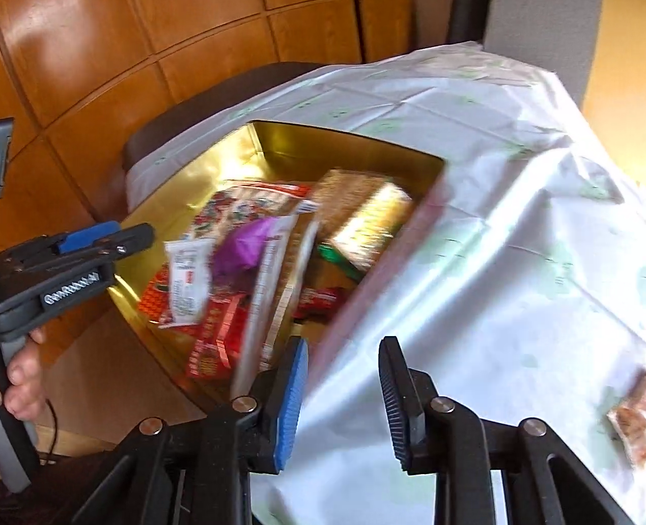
Query: Checking: how far is the surface at (x=317, y=150) from my camera right now? A rough figure will do. Write numbers in words.
Result: Three hundred sixty-one millimetres
Query: Estimate the depth separation of the surface at (x=133, y=294) relative to the surface at (x=187, y=451). A rough figure will do. Write numbers in words.
Result: Two hundred forty-one millimetres
Query: Which one is more in the foreground, the surface at (x=552, y=185) or the surface at (x=469, y=319)?
Result: The surface at (x=469, y=319)
Query: Looking at this photo, what's the depth of the surface at (x=375, y=384)? A rough figure will do. Write numbers in words.
Result: Two hundred two millimetres
Query: How far off is the surface at (x=133, y=294) from the surface at (x=474, y=312)? A rough figure will do. Write numbers in words.
Result: Three hundred forty-one millimetres
Query: Estimate depth: the surface at (x=474, y=312). A rough figure will do. Write numbers in words.
Result: Two hundred eighteen millimetres
Query: Distance between the surface at (x=375, y=384) and the surface at (x=469, y=319) please
A rough figure will do. Write numbers in words.
Result: Eighty-six millimetres
